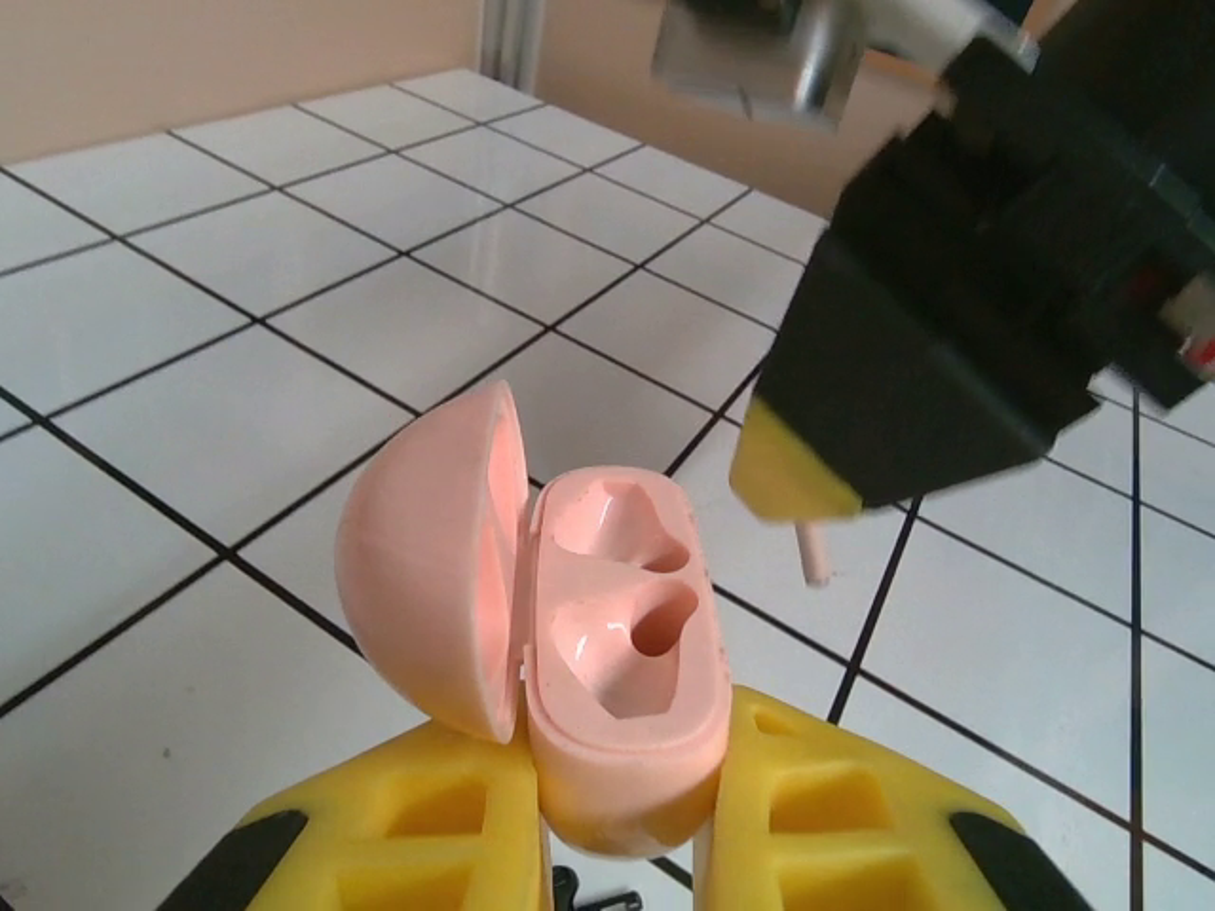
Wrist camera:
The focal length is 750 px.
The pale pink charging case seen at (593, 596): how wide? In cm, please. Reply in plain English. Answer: The breadth of the pale pink charging case seen at (593, 596) is about 4 cm.
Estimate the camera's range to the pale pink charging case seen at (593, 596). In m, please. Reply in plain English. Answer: The pale pink charging case seen at (593, 596) appears at a camera distance of 0.08 m.
